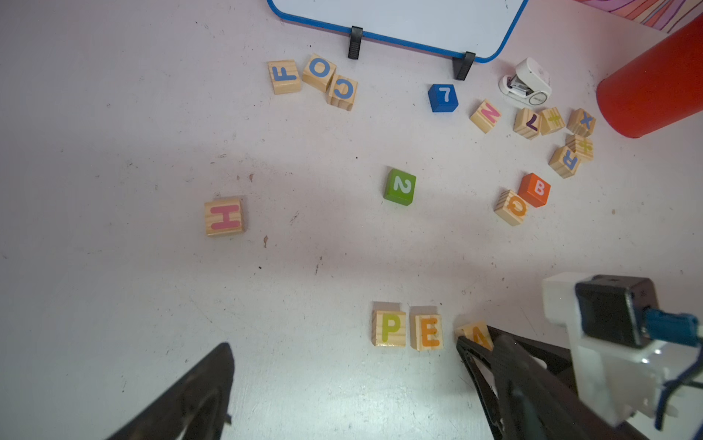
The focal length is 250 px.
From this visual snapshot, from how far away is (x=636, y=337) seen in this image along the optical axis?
137 millimetres

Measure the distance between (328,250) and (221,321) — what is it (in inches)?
4.41

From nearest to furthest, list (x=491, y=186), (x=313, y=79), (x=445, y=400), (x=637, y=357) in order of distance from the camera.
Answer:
1. (x=637, y=357)
2. (x=445, y=400)
3. (x=313, y=79)
4. (x=491, y=186)

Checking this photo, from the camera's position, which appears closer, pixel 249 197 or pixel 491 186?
pixel 249 197

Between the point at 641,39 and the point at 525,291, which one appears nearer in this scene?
the point at 525,291

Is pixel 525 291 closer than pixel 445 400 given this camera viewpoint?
No

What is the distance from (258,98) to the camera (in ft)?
0.90

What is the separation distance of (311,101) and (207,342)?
0.823 ft

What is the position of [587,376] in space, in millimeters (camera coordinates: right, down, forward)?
(157, 97, 165)

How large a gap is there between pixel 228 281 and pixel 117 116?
186 millimetres

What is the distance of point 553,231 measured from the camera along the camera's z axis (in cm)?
31.9

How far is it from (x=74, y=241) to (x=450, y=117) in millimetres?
408

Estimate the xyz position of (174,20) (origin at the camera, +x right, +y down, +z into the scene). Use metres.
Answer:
(-0.197, -0.208, 0.273)

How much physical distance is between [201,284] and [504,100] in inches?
17.07

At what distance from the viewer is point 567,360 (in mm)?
203

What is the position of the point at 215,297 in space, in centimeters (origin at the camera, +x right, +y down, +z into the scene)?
(-12.2, 6.5, 22.4)

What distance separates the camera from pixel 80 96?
0.24 meters

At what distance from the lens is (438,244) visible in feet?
0.92

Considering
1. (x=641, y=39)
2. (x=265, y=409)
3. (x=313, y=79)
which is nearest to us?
(x=265, y=409)

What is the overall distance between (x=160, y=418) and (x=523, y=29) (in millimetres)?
578

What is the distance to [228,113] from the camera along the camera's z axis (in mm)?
263

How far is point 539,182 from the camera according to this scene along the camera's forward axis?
313mm

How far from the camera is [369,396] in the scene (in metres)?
0.23
